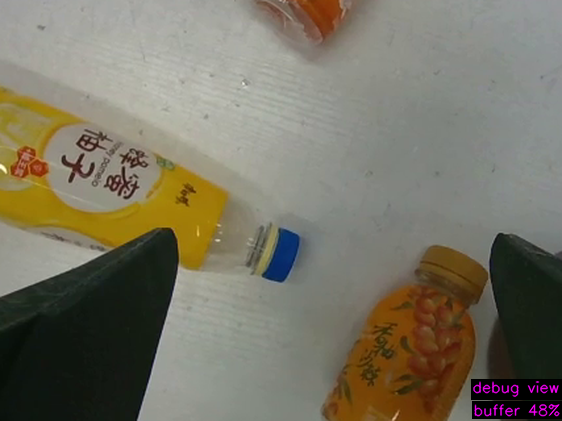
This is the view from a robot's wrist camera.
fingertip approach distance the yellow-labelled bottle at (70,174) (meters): 0.081
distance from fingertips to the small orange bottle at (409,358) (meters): 0.144
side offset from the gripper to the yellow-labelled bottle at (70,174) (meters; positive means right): -0.130
